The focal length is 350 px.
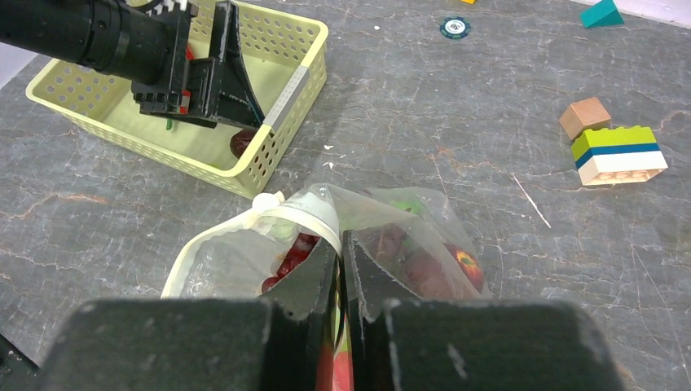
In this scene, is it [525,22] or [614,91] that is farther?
[525,22]

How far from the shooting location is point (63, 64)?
416 mm

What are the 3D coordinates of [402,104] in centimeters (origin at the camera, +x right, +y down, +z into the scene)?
(7.3, -11.4, 43.5)

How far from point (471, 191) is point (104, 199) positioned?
430 millimetres

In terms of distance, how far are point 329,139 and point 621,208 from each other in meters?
0.32

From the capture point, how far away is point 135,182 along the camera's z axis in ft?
1.41

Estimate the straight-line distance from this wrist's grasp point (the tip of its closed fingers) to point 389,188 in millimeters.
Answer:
249

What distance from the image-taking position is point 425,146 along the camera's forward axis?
409 millimetres

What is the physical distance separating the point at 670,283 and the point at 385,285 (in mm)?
383

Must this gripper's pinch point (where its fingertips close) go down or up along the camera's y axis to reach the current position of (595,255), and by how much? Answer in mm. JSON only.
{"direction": "down", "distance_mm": 41}

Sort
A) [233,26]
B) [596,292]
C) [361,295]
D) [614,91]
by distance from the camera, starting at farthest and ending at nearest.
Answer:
[614,91], [596,292], [233,26], [361,295]

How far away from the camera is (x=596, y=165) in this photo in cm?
34.7

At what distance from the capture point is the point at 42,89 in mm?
404

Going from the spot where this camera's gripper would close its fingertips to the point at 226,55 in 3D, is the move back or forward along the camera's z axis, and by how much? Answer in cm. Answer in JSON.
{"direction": "forward", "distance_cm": 15.8}

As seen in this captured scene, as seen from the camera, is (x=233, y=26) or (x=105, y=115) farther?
(x=105, y=115)

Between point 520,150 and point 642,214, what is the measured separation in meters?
0.13

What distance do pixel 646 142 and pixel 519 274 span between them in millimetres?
187

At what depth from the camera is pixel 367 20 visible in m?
0.50

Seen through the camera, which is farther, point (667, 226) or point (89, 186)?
point (89, 186)

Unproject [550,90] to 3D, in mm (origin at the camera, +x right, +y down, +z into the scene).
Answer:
(250, -128, 423)

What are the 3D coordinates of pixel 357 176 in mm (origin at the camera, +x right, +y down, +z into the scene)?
(15, -23, 402)

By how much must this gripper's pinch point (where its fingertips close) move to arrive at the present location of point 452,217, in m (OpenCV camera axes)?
(0.116, 0.006, 0.220)

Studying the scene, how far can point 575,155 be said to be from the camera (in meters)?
0.38

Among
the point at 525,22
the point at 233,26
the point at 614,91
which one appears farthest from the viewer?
the point at 525,22

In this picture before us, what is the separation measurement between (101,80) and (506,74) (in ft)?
1.72

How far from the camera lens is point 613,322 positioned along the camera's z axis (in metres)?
0.32

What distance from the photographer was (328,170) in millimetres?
408
